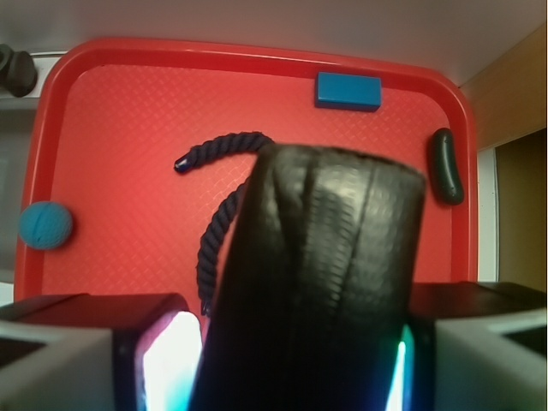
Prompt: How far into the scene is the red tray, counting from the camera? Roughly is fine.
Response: The red tray sits about 10 in away.

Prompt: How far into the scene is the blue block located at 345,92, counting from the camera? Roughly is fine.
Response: The blue block located at 345,92 sits about 10 in away.

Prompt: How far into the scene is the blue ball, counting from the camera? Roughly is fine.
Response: The blue ball sits about 9 in away.

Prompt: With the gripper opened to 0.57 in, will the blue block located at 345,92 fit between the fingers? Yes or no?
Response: no

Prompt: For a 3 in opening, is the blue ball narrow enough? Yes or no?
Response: yes

